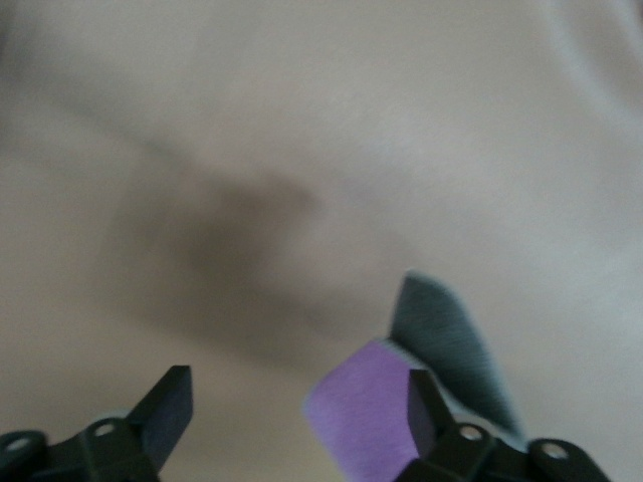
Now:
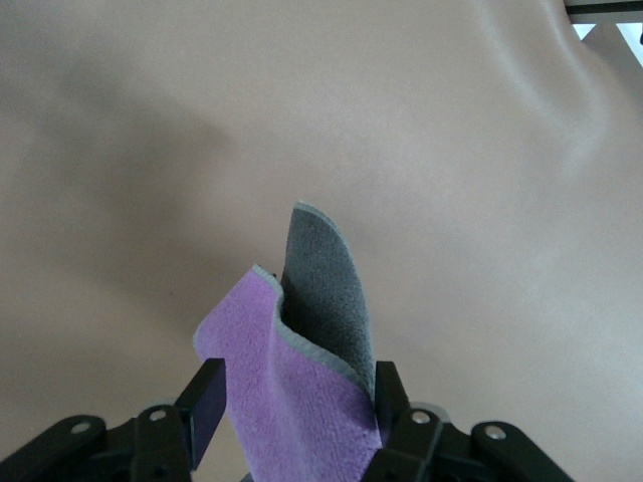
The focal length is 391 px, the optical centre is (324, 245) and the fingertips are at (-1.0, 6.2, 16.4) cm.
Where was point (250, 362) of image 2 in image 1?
[384, 435]
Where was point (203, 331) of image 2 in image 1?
[316, 397]
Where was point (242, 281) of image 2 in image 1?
[366, 351]
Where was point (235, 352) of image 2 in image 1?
[363, 423]
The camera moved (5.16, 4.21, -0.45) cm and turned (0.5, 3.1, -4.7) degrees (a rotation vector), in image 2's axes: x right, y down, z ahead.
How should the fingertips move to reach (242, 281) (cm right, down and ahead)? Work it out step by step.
In image 1: (366, 351)
Lens distortion: small
With the camera's turn undone = (366, 351) rotated by (-0.5, -3.1, 4.7) degrees = (336, 356)
Parallax in x = 336 - 242 = 94 px
Pixels from centre = 336 - 324 = 12 px
Depth = (focal length · move right - pixels from centre · move ahead) / parallax = (391 · 5.16 - 12 · (-0.45)) / 94 = (2017.56 - (-5.4)) / 94 = 2022.96 / 94 = 21.5 cm
Right of the camera = (x - centre x) · depth / focal length = (242 - 324) · 21.5 / 391 = -4.5 cm
Down from the camera = (y - centre y) · depth / focal length = (281 - 245) · 21.5 / 391 = 2.0 cm
From the fingertips = (right, down, depth) - fingertips = (-4.5, 2.0, 21.5) - (-1.0, 6.2, 16.4) = (-3.5, -4.2, 5.1) cm
Would closing now pinch that exact spot? no
